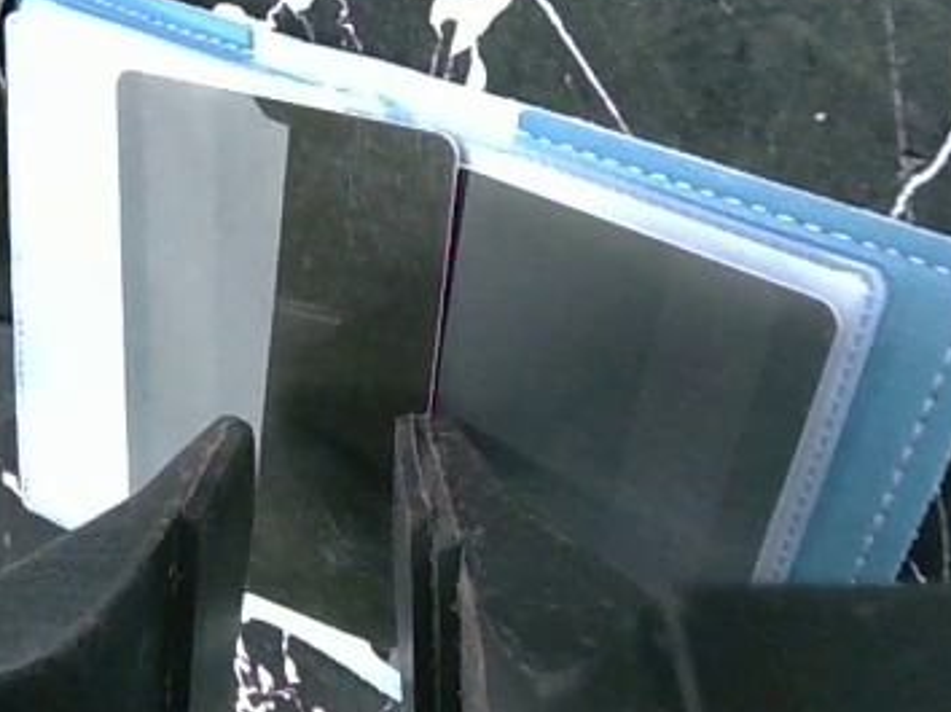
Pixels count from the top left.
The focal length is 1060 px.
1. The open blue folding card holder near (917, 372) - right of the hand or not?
Yes
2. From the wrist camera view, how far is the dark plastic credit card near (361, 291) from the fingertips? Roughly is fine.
~2 centimetres
